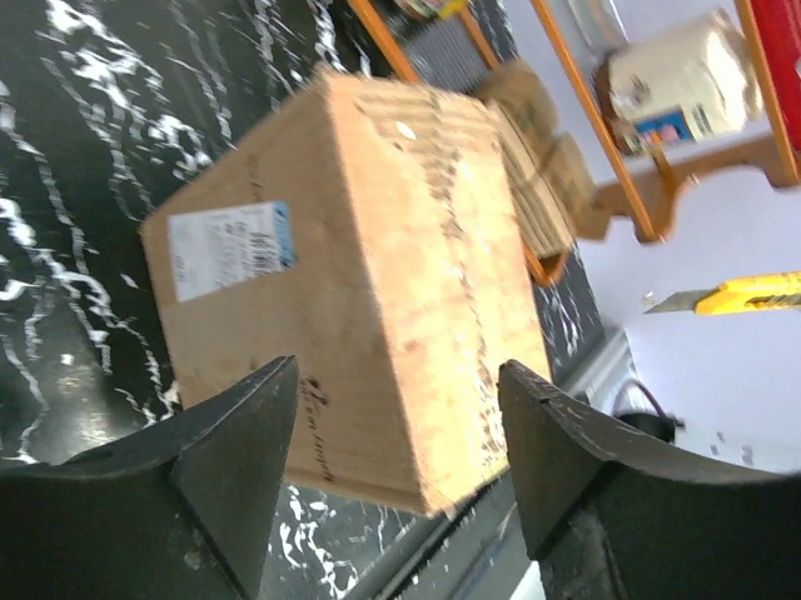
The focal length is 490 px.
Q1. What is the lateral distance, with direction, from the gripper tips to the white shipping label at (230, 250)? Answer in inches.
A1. Left 3.3 in

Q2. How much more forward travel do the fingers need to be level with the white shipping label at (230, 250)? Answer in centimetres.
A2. Around 9.6 cm

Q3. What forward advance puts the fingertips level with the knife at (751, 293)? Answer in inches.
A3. Around 1.9 in

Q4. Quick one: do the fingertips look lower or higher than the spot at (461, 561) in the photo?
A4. Higher

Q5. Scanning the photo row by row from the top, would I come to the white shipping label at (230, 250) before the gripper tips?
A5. Yes

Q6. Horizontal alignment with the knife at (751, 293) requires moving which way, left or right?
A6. Right

